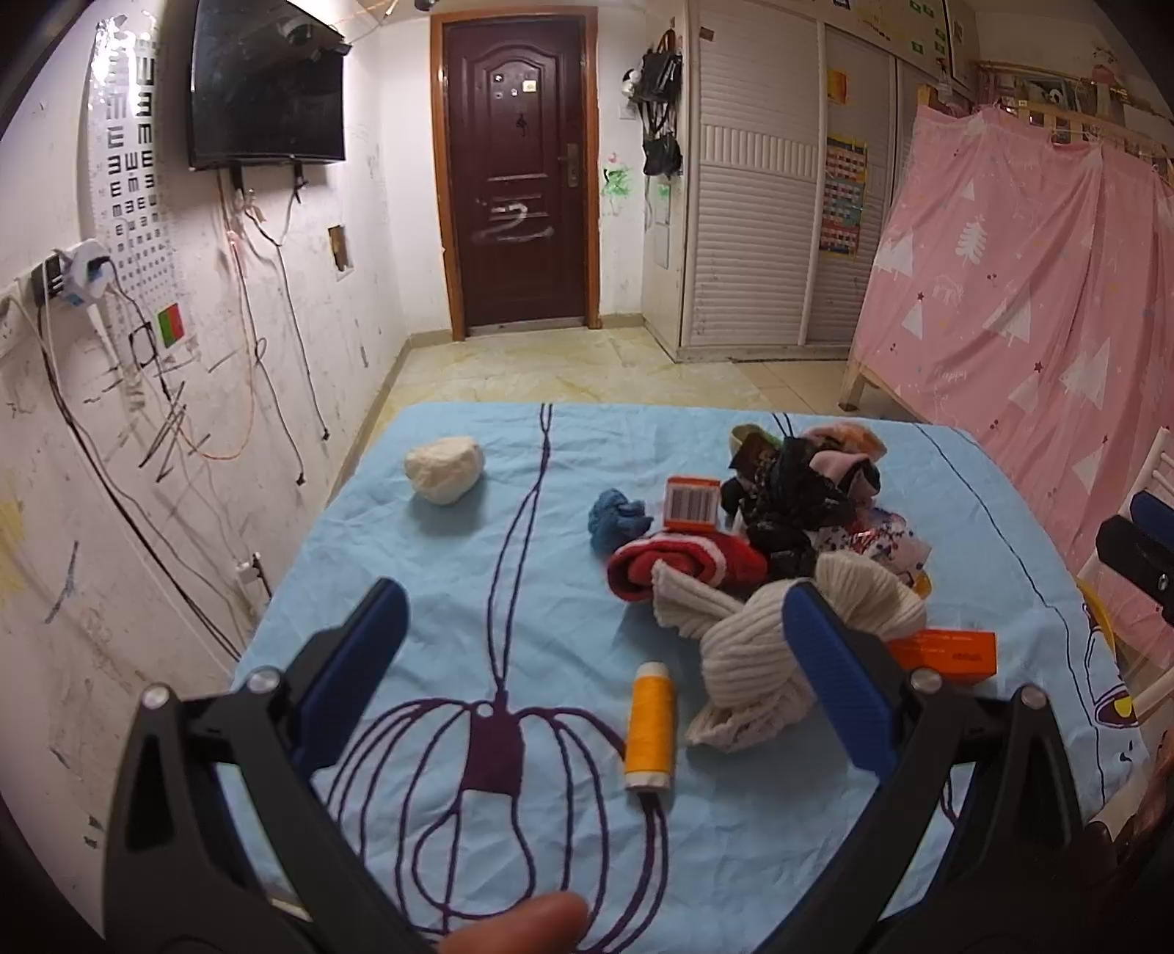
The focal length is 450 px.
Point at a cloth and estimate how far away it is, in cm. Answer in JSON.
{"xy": [715, 558], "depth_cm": 17.9}
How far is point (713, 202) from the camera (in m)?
1.785
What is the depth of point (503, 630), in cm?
20.9
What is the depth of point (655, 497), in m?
0.293
